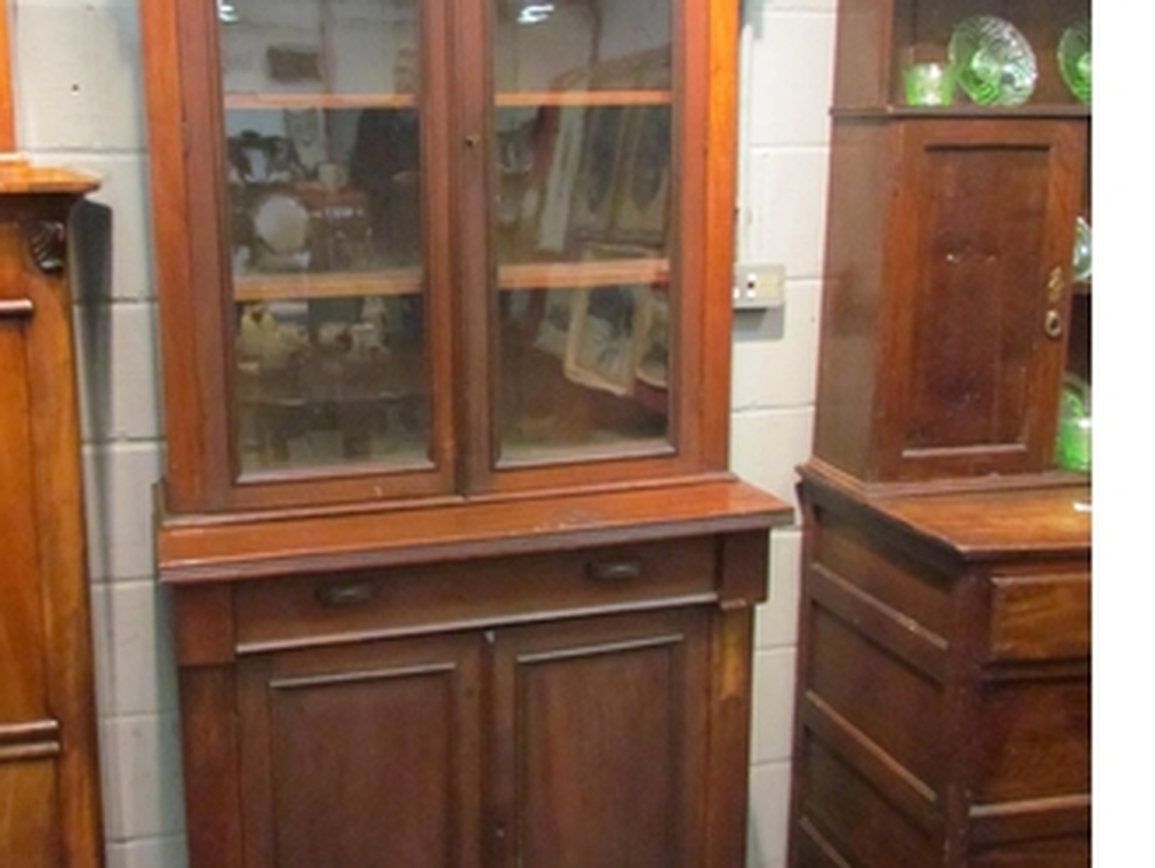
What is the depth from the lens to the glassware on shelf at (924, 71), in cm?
190.6
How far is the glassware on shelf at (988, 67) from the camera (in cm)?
195.3
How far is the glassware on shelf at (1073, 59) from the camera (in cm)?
197.7
